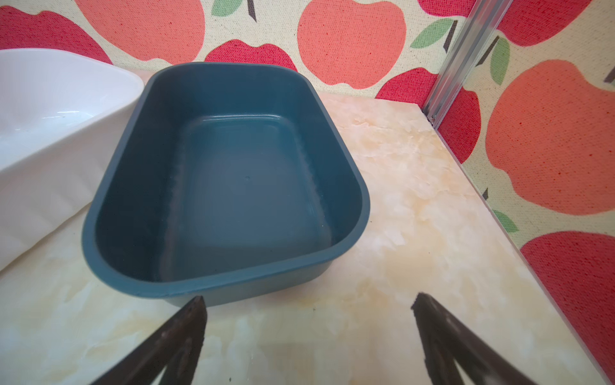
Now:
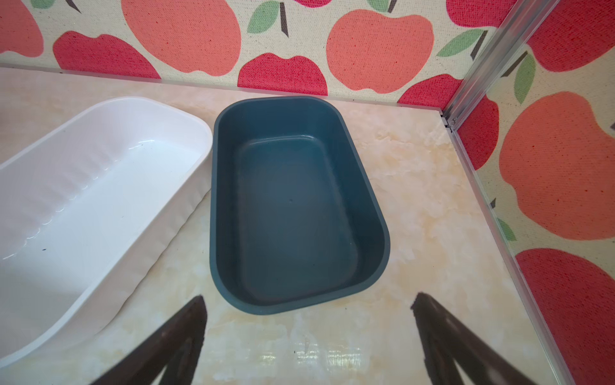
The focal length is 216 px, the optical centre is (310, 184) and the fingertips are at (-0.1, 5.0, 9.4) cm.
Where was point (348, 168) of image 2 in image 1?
[317, 134]
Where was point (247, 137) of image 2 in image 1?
[199, 111]
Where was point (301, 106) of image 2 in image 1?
[265, 77]
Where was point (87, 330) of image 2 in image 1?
out of view
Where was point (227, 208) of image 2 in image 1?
[155, 176]
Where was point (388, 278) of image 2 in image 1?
[373, 267]
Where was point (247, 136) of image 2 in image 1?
[199, 109]
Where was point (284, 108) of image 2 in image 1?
[245, 78]
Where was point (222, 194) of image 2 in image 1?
[145, 153]
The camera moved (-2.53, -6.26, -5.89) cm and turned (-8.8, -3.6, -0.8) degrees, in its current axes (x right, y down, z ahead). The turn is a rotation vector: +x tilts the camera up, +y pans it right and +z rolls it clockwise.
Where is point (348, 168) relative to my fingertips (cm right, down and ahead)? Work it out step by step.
In image 1: (317, 134)
Lens distortion: small
Corrected for the turn = (317, 134) rotated by (8.8, 3.6, 0.8) degrees = (332, 97)
Disparity in y = 97 - 168 = -71 px
Pixels from centre = 97 - 184 = -87 px
Depth = (focal length * move down - pixels from centre * move ahead) / disparity = (216 * (-6.26) - (-87) * (-5.89)) / (-71) = (-1352.16 - 512.43) / (-71) = -1864.59 / (-71) = 26.3 cm
Right of the camera ≈ 4.5 cm
Down from the camera ≈ -1.8 cm
Offset = (right, down, depth) - fingertips = (4.5, -1.8, 26.3) - (-0.1, 5.0, 9.4) = (4.6, -6.8, 16.9) cm
Is that point where the fingertips would close? no
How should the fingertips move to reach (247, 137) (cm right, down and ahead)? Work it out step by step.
In image 1: (199, 111)
Lens distortion: small
Corrected for the turn = (199, 111) rotated by (8.8, 3.6, 0.8) degrees = (210, 73)
Disparity in y = 73 - 137 = -64 px
Pixels from centre = 73 - 184 = -111 px
Depth = (focal length * move down - pixels from centre * move ahead) / disparity = (216 * (-6.26) - (-111) * (-5.89)) / (-64) = (-1352.16 - 653.79) / (-64) = -2005.95 / (-64) = 31.3 cm
Right of the camera ≈ -9.2 cm
Down from the camera ≈ -6.3 cm
Offset = (right, down, depth) - fingertips = (-9.2, -6.3, 31.3) - (-0.1, 5.0, 9.4) = (-9.1, -11.3, 21.9) cm
Is that point where the fingertips would close? no
